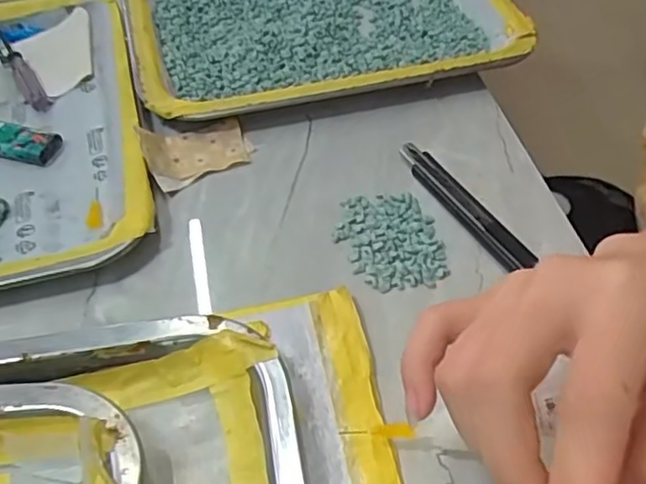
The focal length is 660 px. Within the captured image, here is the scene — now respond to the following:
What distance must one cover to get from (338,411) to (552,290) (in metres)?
0.124

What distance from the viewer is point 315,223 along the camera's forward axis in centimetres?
36.1

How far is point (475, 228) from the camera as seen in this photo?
349 mm

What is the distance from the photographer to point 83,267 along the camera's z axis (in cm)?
32.4

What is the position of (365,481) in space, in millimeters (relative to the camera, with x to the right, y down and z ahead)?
(17, 96, 266)

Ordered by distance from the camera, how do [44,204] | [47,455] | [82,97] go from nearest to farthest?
[47,455] < [44,204] < [82,97]

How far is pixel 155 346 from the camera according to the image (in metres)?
0.289

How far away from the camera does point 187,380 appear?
290 mm

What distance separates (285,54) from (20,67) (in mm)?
177

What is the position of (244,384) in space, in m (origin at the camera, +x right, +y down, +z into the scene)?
(-0.034, 0.061, 0.282)

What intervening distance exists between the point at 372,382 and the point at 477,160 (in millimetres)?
165

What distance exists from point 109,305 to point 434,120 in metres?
0.227

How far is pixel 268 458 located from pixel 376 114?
0.243m

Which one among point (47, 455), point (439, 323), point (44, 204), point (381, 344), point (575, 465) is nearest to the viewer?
point (575, 465)

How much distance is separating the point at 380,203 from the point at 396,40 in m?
0.163

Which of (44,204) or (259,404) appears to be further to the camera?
(44,204)

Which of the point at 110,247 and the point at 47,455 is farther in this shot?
the point at 110,247

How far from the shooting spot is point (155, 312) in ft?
1.065

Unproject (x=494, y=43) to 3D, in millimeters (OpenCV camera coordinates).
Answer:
(122, -141, 466)

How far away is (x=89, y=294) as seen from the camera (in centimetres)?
33.3

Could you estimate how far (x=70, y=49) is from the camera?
46.3 cm

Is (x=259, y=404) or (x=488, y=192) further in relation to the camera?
(x=488, y=192)

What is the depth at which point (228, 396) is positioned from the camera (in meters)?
0.285
